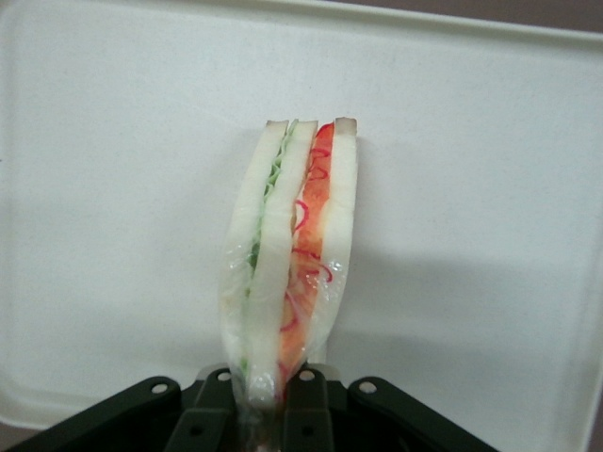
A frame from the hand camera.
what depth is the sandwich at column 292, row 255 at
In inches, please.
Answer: 5.3 inches
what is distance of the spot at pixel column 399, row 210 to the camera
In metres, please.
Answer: 0.214 metres
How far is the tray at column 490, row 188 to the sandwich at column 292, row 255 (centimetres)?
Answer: 14.0 centimetres
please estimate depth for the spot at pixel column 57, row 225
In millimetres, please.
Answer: 222 millimetres
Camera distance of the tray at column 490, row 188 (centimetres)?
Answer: 21.1 centimetres
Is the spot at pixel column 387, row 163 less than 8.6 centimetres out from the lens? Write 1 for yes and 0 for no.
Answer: 0
